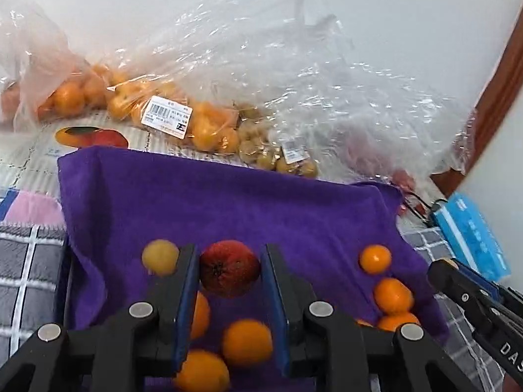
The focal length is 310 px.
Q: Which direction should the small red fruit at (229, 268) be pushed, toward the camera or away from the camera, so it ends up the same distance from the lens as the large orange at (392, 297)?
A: away from the camera
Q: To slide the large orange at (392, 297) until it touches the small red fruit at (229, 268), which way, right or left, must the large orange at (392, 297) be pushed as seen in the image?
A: left
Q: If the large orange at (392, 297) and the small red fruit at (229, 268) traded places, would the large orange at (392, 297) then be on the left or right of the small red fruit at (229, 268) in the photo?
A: left
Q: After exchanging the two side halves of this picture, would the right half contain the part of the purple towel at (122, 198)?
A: yes
